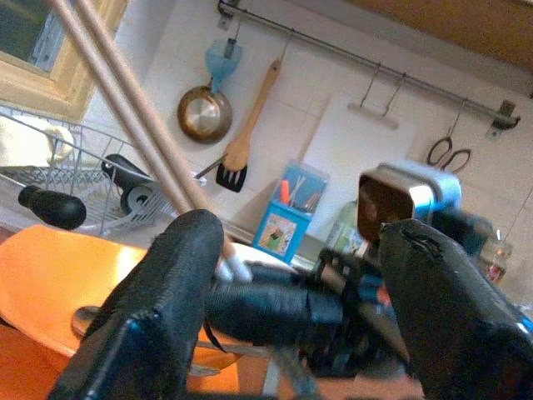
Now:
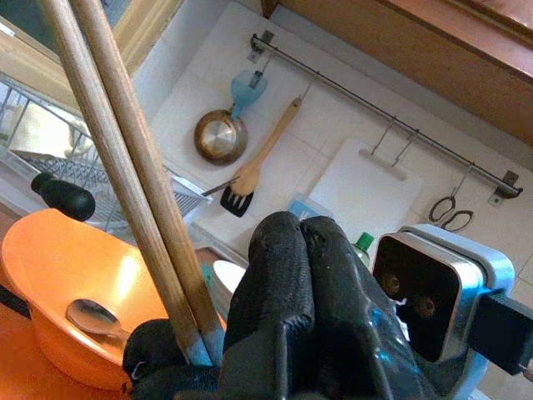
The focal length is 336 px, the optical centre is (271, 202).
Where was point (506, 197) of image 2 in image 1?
[504, 129]
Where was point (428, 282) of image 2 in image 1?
moved
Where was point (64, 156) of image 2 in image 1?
[47, 164]
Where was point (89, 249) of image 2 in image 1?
[82, 257]
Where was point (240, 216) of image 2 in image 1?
[238, 191]
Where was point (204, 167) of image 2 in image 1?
[193, 148]
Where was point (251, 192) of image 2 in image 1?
[245, 166]
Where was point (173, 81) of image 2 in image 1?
[146, 64]
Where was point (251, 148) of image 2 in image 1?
[237, 121]
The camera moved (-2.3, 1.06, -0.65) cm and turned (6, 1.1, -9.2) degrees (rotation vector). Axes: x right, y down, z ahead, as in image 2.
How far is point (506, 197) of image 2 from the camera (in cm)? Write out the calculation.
In image 1: (504, 129)
Lens distortion: small
Without the rotation = (504, 129) rotated by (-6, -1.1, 9.2) degrees = (498, 202)
Parallax in x = 498 - 506 = -8 px, too small to triangulate
Depth: about 77.2 cm
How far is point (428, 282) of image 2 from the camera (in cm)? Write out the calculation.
In image 1: it moved, so can't triangulate
Depth: about 13.3 cm
